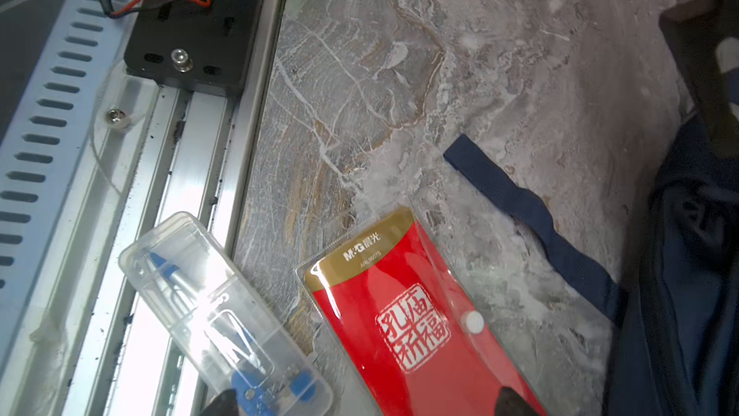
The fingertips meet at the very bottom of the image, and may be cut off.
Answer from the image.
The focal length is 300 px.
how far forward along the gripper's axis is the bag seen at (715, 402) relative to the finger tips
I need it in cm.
4.1
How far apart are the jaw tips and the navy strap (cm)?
20.1
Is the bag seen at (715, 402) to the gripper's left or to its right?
right
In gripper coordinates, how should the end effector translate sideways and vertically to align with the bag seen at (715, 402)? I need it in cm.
right: 18.3, down: 5.8
